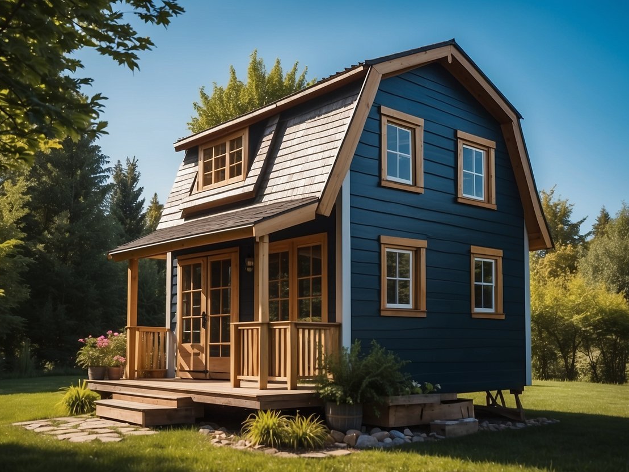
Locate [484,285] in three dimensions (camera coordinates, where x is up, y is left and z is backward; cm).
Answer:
(-94, -321, -1301)

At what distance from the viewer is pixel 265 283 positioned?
9.61m

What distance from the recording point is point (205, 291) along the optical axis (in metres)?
13.2

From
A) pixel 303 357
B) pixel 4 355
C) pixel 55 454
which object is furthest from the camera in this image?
pixel 4 355

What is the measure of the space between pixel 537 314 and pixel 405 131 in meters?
15.7

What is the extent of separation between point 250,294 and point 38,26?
20.7 ft

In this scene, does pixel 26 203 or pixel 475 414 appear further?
pixel 26 203

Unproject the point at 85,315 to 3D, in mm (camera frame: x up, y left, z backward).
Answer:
(-3322, 9530, -28492)

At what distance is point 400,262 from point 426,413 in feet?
8.18

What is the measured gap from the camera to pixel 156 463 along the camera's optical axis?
708 centimetres

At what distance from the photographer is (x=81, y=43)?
8.07m

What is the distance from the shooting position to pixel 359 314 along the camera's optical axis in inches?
413

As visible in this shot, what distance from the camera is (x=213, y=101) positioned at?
3271 centimetres

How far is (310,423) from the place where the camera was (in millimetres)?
8734

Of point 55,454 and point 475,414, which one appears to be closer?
point 55,454

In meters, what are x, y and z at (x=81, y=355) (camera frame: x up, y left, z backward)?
(-2.65, 5.17, -15.15)

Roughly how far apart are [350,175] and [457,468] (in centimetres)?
483

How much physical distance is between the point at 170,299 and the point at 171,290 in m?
0.20

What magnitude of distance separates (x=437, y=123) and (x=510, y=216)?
2743 millimetres

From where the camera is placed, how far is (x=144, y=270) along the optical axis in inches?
1300

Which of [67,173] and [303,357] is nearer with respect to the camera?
[303,357]

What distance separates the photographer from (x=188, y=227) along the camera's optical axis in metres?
12.7

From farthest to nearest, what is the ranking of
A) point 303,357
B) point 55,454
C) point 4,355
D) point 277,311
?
point 4,355 → point 277,311 → point 303,357 → point 55,454
